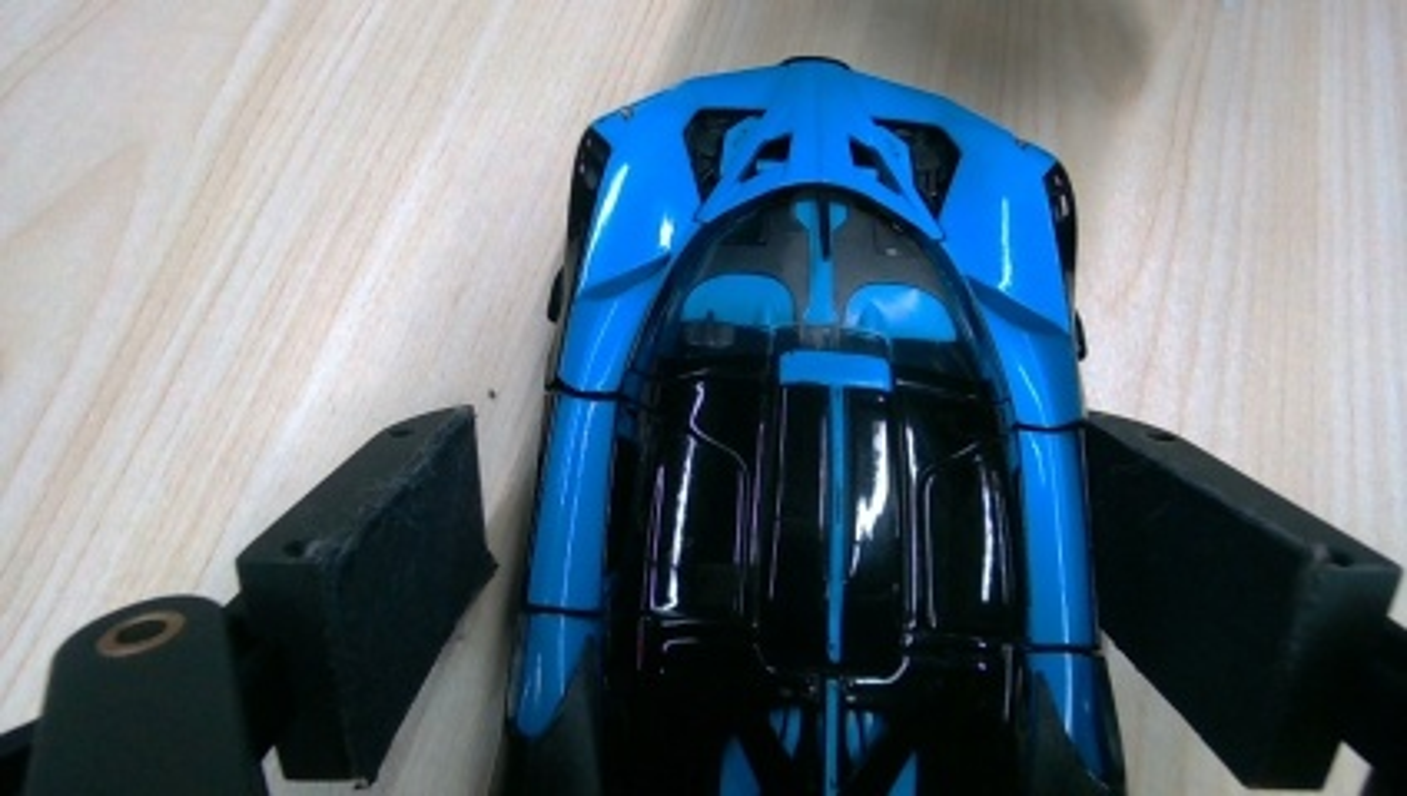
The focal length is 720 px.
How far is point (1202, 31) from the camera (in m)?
0.136
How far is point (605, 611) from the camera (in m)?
0.070
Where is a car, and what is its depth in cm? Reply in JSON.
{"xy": [808, 628], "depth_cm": 6.5}
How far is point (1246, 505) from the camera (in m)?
0.066
